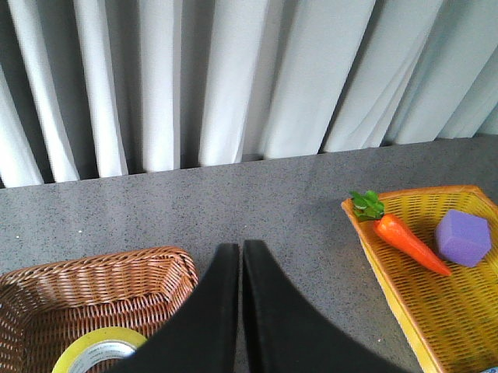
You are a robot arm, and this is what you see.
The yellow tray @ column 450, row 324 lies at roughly 54.8 cm from the camera.
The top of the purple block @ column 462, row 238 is 7.7 cm above the table.
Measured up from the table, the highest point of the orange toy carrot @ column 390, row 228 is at 7.9 cm.
